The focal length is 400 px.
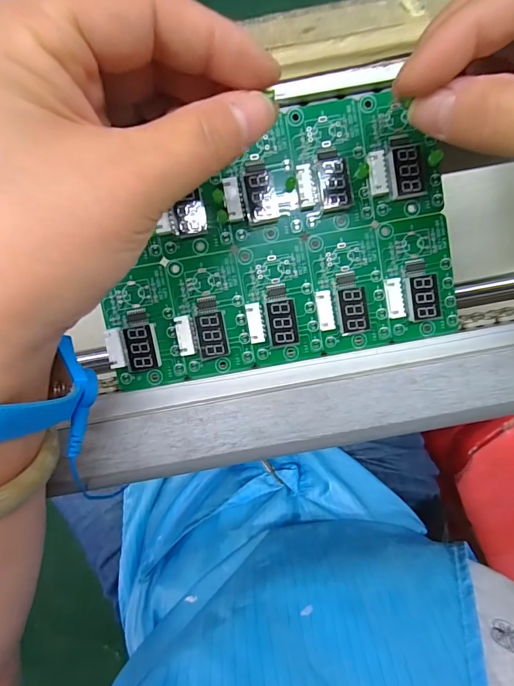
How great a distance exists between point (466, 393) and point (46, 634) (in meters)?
1.282

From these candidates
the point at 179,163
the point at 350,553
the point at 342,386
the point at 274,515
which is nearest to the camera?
the point at 179,163

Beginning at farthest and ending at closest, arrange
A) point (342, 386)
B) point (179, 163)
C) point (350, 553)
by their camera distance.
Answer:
point (350, 553), point (342, 386), point (179, 163)

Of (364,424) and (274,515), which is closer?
(364,424)

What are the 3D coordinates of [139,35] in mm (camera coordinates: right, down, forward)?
(-32, -83, 108)

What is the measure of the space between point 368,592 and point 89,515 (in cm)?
31.6

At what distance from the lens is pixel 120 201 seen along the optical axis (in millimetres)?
106

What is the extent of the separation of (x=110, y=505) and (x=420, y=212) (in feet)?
1.274

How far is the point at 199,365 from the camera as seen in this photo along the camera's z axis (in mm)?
211

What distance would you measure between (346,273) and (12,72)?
0.156 m

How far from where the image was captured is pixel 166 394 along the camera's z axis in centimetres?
20.4

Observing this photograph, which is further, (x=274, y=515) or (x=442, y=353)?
(x=274, y=515)

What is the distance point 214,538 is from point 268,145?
29.0cm

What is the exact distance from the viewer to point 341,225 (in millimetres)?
204

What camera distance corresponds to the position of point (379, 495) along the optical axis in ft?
1.129

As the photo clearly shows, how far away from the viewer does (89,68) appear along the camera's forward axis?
10.7 centimetres

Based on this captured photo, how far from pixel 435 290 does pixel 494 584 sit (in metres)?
0.180

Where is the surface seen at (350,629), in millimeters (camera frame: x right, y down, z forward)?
(44, 134, 184)

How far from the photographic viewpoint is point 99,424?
202 millimetres

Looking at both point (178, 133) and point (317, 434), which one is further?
point (317, 434)

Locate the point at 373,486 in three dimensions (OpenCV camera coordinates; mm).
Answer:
(103, 127, 349)

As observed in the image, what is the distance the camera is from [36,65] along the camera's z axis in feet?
0.318

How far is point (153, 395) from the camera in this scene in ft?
0.668
